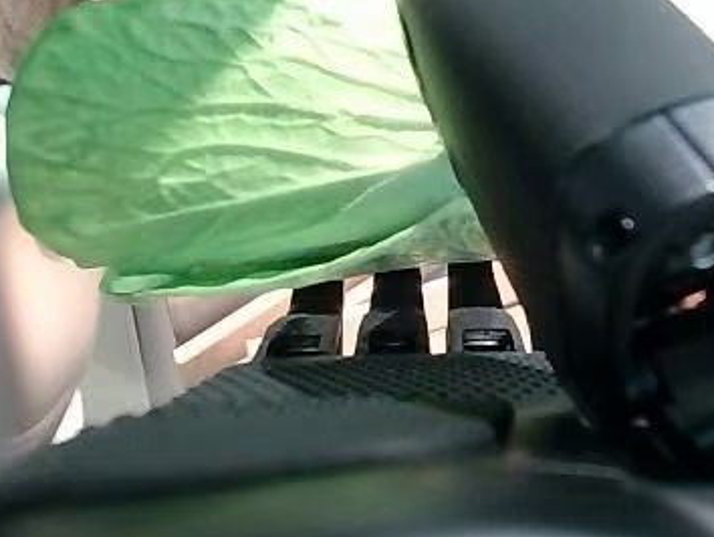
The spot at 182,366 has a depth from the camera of 59.1 cm.
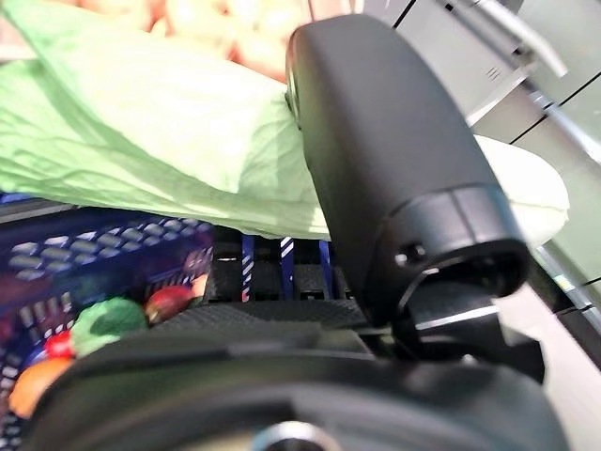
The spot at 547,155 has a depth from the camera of 148.1 cm.
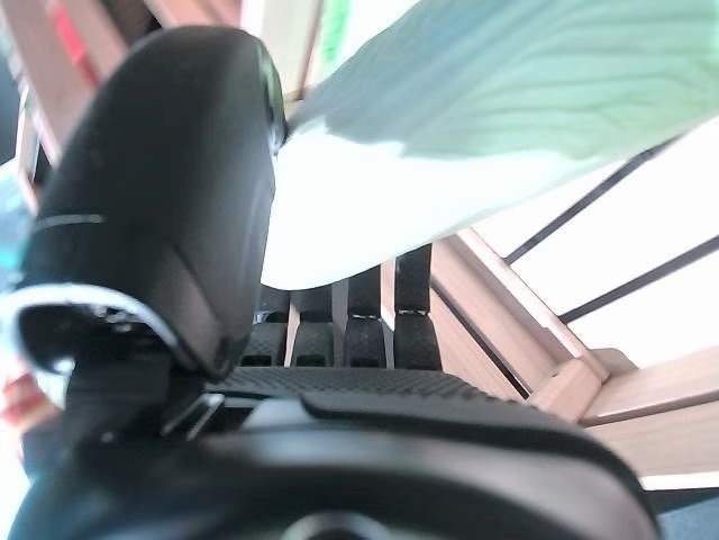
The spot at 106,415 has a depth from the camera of 5.1 cm.
